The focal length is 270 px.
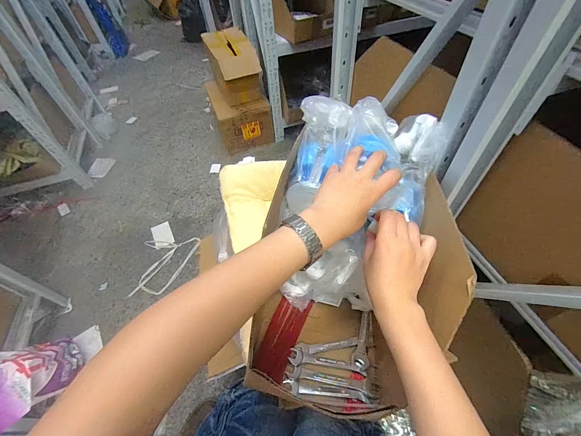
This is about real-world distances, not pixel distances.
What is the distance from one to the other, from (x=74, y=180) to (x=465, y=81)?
5.394 ft

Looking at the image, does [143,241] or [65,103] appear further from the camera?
[65,103]

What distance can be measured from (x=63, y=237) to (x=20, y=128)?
485mm

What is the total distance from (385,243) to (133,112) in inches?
81.65

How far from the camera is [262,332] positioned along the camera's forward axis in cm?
42.8

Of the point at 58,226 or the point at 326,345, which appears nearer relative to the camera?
the point at 326,345

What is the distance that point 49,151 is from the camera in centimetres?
121.3

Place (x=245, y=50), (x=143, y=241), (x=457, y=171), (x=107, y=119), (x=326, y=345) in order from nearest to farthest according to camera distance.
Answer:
(x=457, y=171)
(x=326, y=345)
(x=143, y=241)
(x=245, y=50)
(x=107, y=119)

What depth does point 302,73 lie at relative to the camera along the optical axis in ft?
4.617

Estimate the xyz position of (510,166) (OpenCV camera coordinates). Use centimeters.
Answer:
(30.9, -7.2, 37.2)

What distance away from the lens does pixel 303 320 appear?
0.452 meters

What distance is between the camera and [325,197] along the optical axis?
0.302m

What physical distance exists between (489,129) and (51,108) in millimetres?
1813

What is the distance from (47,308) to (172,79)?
1.885 meters

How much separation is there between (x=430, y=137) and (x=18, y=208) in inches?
67.18

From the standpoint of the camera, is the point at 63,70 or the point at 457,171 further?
the point at 63,70

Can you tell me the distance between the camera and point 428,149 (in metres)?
0.394

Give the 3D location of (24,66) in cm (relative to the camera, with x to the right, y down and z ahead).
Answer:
(-118.8, -67.9, 118.7)

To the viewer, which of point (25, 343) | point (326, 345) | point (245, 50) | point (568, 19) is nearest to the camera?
point (568, 19)

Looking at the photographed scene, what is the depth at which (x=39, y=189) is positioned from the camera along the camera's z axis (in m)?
1.271

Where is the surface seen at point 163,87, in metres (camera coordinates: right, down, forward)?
(-0.995, -1.018, 2.073)

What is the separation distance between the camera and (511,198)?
0.393 metres

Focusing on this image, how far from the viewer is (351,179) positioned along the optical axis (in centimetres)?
31.7
